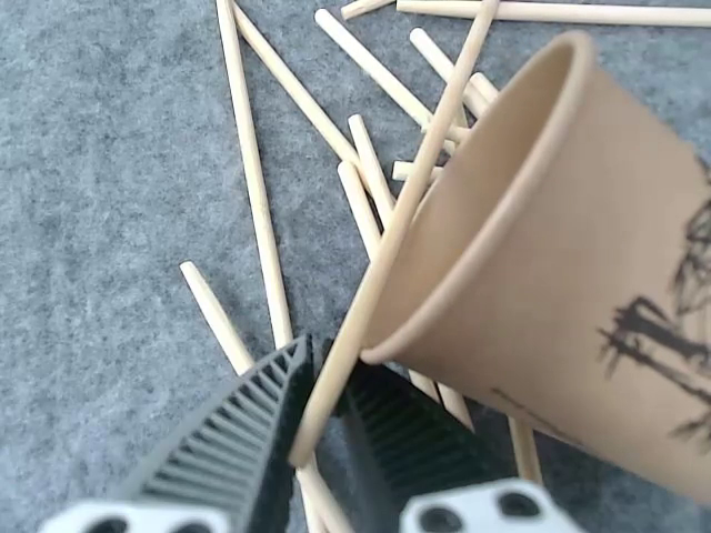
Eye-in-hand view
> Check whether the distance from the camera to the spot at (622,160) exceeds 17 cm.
no
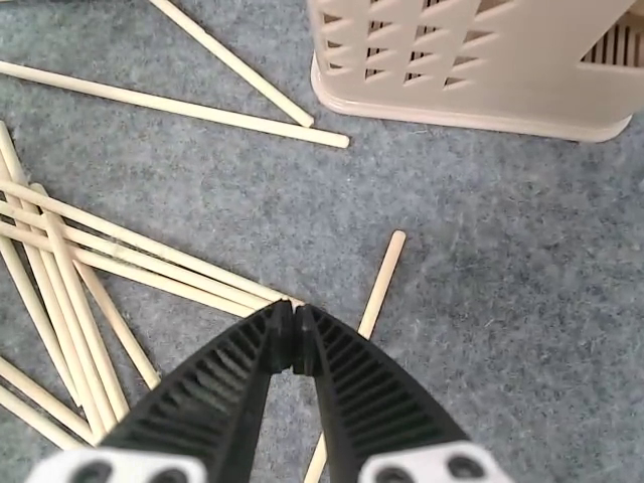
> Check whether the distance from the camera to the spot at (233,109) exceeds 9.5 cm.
yes
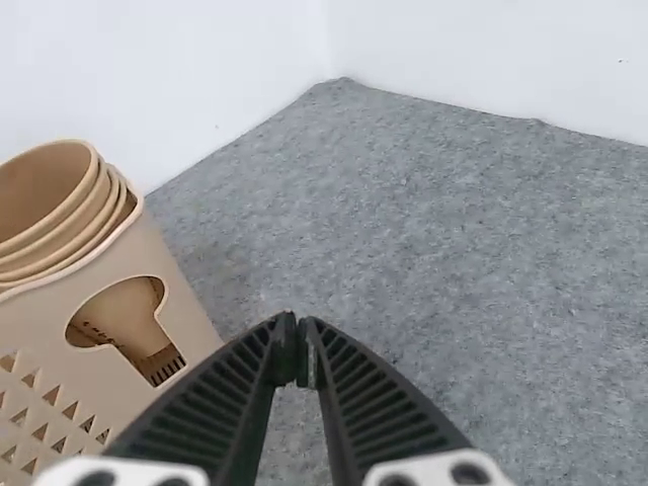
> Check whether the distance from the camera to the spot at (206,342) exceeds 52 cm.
no
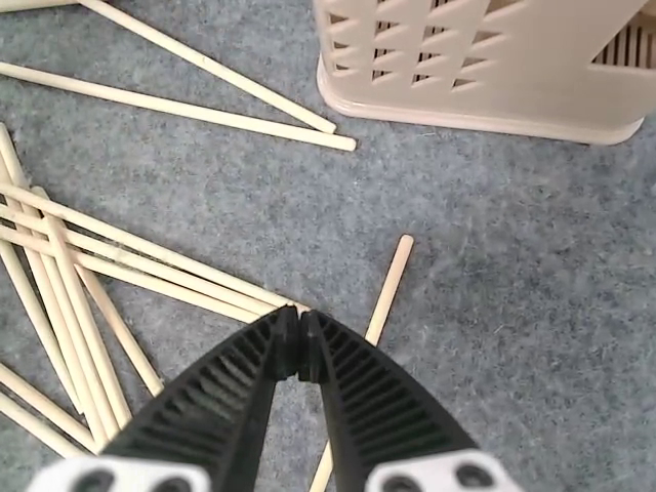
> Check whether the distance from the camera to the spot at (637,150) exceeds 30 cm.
no
